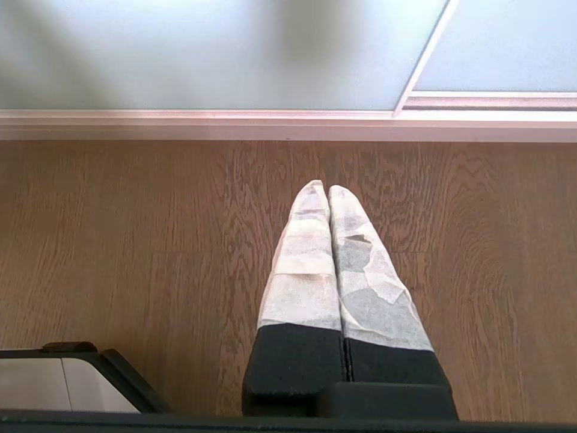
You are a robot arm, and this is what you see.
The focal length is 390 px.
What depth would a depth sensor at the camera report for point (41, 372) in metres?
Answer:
0.428
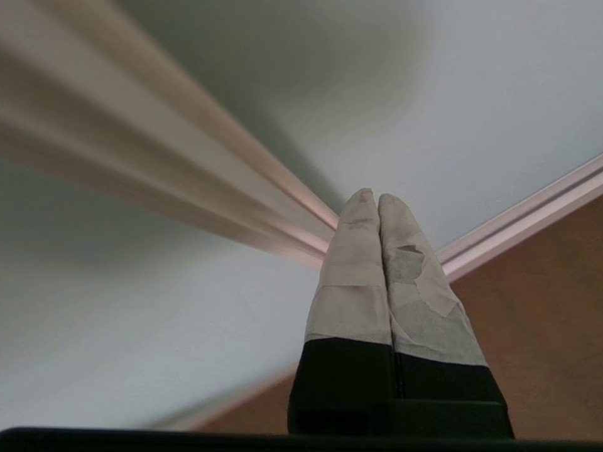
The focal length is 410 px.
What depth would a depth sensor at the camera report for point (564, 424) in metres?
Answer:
0.675
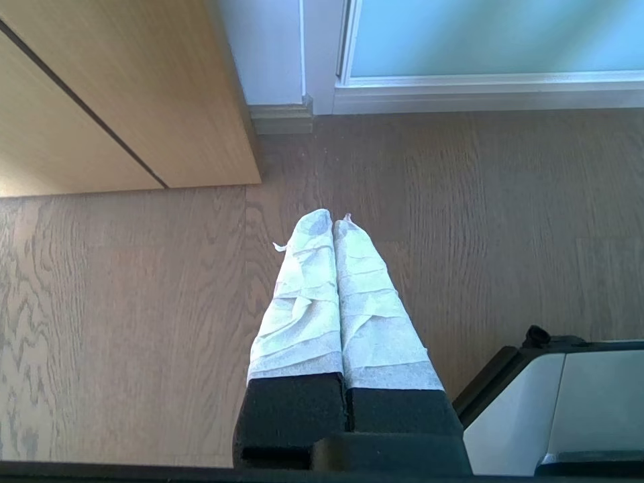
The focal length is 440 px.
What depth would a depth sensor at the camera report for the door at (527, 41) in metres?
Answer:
0.642
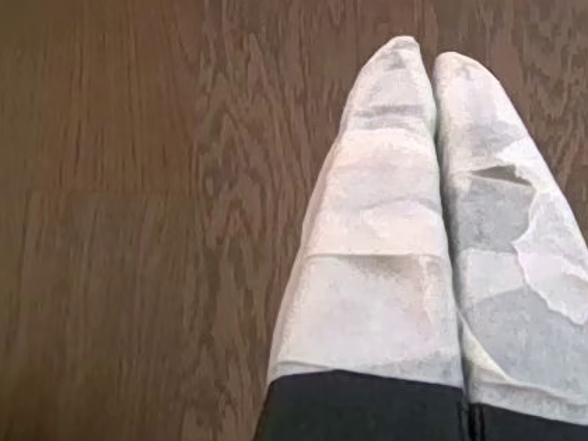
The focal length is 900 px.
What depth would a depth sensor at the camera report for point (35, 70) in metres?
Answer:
0.762
